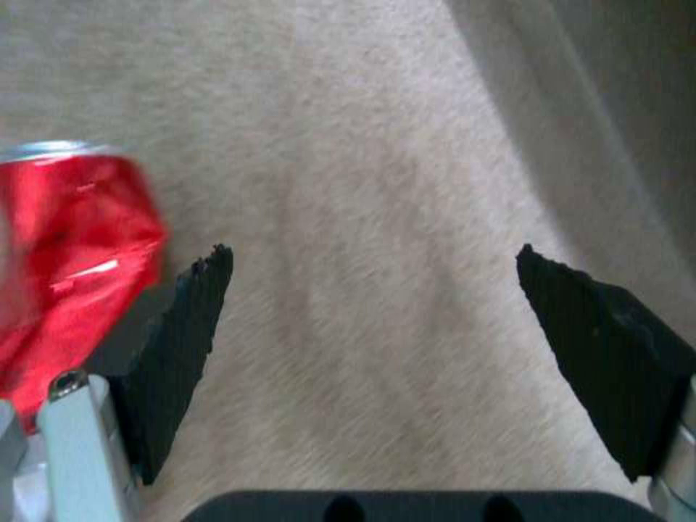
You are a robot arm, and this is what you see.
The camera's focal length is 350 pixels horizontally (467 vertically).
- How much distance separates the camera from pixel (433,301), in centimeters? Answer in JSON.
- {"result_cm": 25}
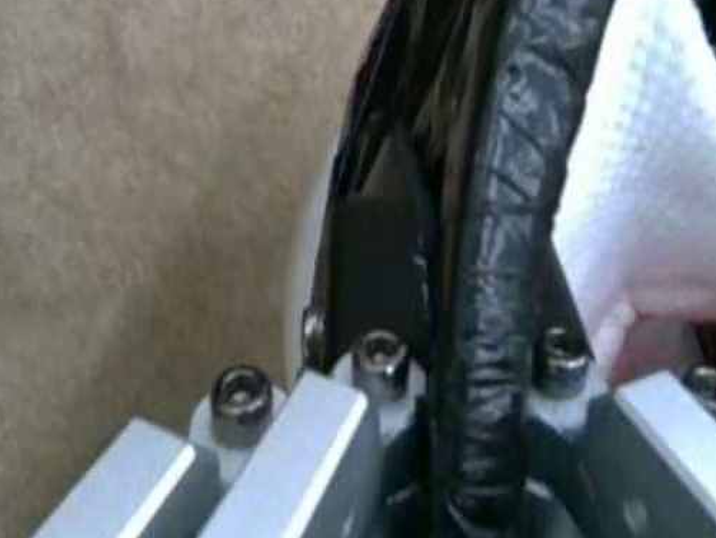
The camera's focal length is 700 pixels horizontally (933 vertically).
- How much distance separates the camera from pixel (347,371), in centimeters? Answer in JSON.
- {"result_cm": 9}
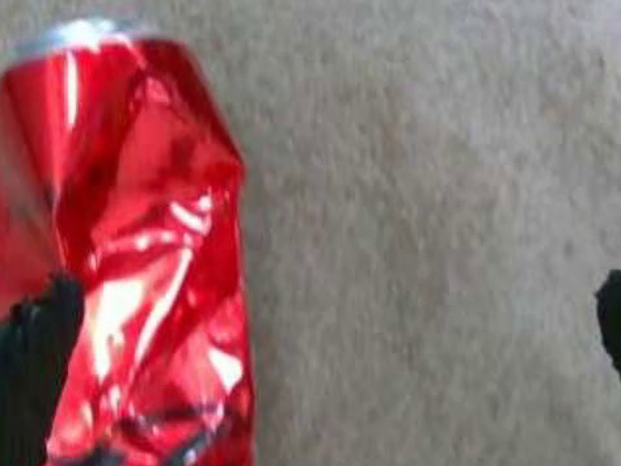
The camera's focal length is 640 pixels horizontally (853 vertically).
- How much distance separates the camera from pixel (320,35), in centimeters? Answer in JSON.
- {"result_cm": 24}
